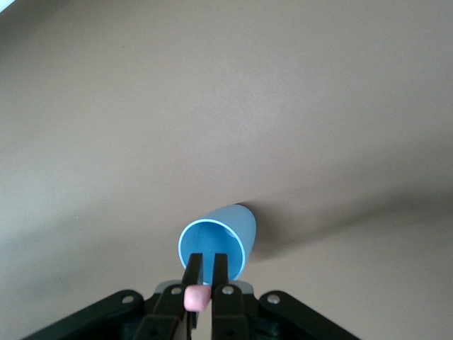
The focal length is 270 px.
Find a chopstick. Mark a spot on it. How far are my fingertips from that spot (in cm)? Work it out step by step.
Where the fingertips would meet: at (210, 270), depth ~ 16.4 cm
Chopstick: at (197, 297), depth ~ 11.4 cm
Ahead = object depth - fingertip depth = 11.4 - 16.4 = -5.0 cm
Right of the fingertips ~ -0.2 cm
Down from the fingertips ~ -0.7 cm
Distance = sqrt(ahead**2 + right**2 + down**2) = sqrt((-5.0)**2 + (-0.2)**2 + (-0.7)**2) = 5.1 cm
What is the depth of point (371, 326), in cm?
35.9
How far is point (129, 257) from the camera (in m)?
0.468
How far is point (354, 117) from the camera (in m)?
0.324
